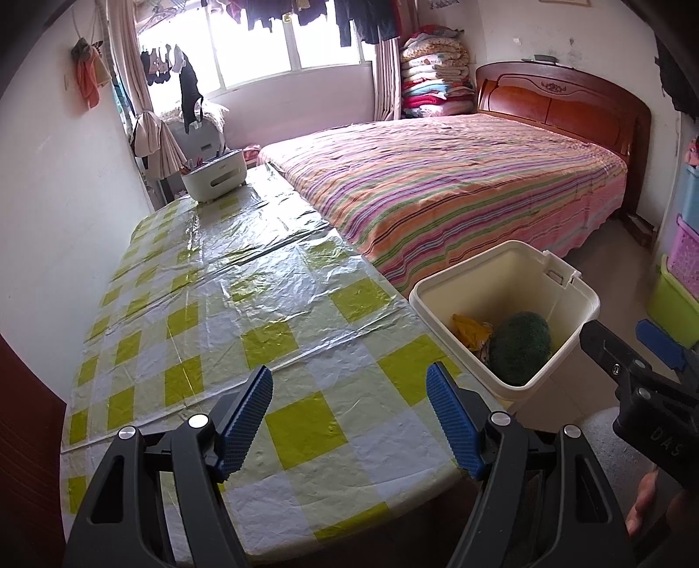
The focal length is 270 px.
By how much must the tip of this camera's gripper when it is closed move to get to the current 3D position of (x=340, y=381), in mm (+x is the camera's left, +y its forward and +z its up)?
(7, 96, -39)

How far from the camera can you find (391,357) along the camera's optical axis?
238 mm

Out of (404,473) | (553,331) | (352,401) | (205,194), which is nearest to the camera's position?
(404,473)

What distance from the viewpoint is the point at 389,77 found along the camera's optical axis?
2092mm

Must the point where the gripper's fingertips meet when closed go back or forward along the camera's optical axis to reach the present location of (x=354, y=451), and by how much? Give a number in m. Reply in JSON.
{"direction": "forward", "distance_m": 0.048}

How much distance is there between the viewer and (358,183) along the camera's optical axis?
1.869 ft

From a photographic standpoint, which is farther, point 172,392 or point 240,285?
point 240,285

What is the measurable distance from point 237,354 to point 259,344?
0.087 feet

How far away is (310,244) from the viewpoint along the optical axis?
40.7 centimetres

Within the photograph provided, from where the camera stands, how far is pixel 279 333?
28.1 cm

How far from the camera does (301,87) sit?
2.073 metres

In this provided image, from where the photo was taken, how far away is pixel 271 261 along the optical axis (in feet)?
1.286

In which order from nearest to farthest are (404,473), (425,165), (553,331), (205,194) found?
(404,473), (553,331), (425,165), (205,194)

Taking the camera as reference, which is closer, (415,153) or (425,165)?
(425,165)

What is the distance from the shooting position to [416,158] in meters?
0.663

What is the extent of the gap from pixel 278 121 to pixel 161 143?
1.342m

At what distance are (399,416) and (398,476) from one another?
49 mm

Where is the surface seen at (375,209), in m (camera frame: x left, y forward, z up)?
(-0.047, 0.467, 0.157)

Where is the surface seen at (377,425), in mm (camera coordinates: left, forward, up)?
(-22, 191, -100)

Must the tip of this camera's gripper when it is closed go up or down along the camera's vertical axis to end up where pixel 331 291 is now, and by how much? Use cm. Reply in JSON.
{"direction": "up", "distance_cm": 4.1}

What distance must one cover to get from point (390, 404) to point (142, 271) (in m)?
0.584

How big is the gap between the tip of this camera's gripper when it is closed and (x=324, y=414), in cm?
9.9

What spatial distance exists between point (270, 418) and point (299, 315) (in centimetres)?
12.3

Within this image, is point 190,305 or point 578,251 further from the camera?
point 578,251

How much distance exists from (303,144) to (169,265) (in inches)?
36.97

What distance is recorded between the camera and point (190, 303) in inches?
13.72

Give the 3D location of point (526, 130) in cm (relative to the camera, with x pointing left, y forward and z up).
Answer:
(-111.7, 117.6, 104.9)
